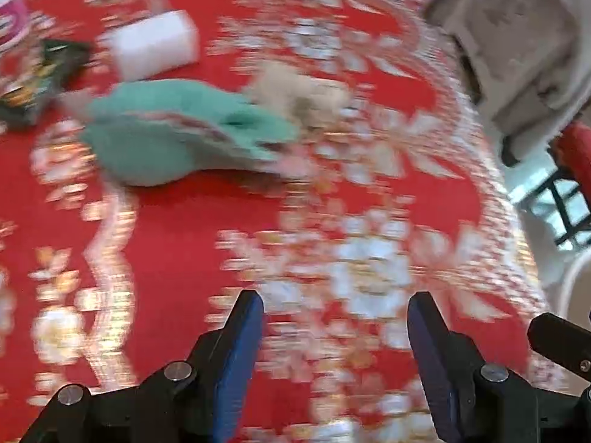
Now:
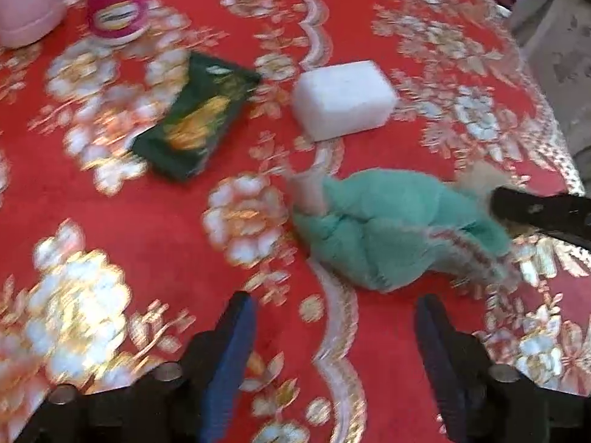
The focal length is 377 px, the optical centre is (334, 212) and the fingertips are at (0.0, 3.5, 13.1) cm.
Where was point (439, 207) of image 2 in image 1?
[183, 99]
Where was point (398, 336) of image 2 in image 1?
[172, 232]
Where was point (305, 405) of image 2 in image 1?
[80, 292]
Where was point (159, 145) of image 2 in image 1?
[3, 106]
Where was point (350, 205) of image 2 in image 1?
[102, 112]
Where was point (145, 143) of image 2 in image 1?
out of view
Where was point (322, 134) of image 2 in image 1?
[133, 75]
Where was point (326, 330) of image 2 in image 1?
[102, 227]
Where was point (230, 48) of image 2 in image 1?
[83, 32]
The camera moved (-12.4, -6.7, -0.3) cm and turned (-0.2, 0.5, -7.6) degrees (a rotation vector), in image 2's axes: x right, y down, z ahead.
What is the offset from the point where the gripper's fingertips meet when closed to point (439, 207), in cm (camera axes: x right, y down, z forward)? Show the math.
In image 1: (183, 99)
Lens distortion: large, but it mostly cancels out here
With the camera's turn undone = (183, 99) rotated by (0.2, -0.5, 7.6) degrees = (195, 78)
Parallax in x = 195 - 439 = -244 px
Pixels from centre = 195 - 334 = -139 px
Depth = (focal length · move right - pixels from centre · move ahead) / parallax = (377 · (-12.4) - (-139) · (-0.3)) / (-244) = (-4674.8 - 41.7) / (-244) = -4716.5 / (-244) = 19.3 cm
Right of the camera = (x - centre x) · depth / focal length = (439 - 334) · 19.3 / 377 = 5.4 cm
Down from the camera = (y - centre y) · depth / focal length = (207 - 212) · 19.3 / 377 = -0.3 cm
Offset = (right, down, depth) - fingertips = (5.4, -0.3, 19.3) - (0.0, 3.5, 13.1) = (5.4, -3.8, 6.2) cm
Between the fingers? no
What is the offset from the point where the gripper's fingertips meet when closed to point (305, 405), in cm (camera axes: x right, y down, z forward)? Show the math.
In image 1: (80, 292)
Lens distortion: too large to triangulate
Estimated depth ≈ 15.9 cm
Right of the camera ≈ -1.4 cm
Down from the camera ≈ 9.1 cm
Offset = (right, down, depth) - fingertips = (-1.4, 9.1, 15.9) - (0.0, 3.5, 13.1) = (-1.4, 5.6, 2.8) cm
Between the fingers? no
